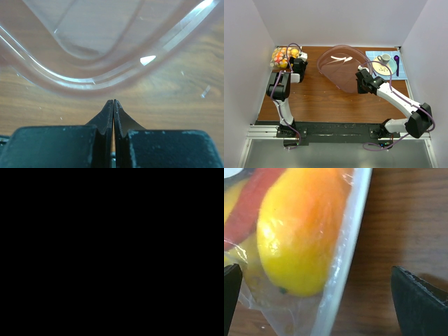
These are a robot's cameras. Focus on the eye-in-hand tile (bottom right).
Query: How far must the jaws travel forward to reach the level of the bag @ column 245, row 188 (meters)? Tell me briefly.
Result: 0.045 m ahead.
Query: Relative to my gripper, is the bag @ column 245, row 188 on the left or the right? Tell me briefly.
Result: Pretty sure it's left.
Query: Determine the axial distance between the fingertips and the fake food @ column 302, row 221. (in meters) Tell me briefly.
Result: It's 0.019 m.
